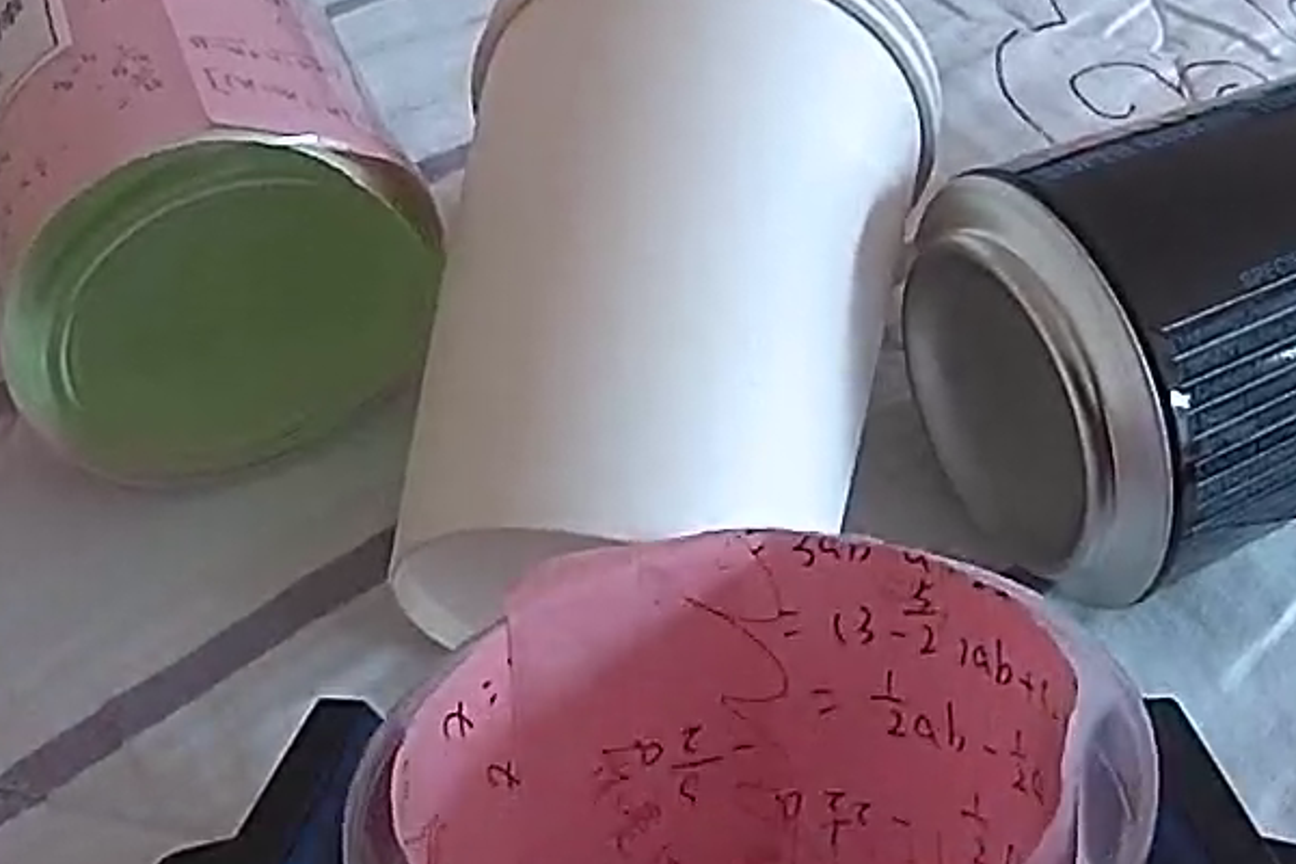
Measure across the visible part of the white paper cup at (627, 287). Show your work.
Real size ≈ 5.9 cm
Opposite edges: (446, 257), (892, 331)
Apparent size = √((892 − 446)² + (331 − 257)²) = 452 px
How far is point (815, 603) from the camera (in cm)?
12.7
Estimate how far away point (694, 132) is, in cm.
16.7
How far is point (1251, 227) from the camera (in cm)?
16.5
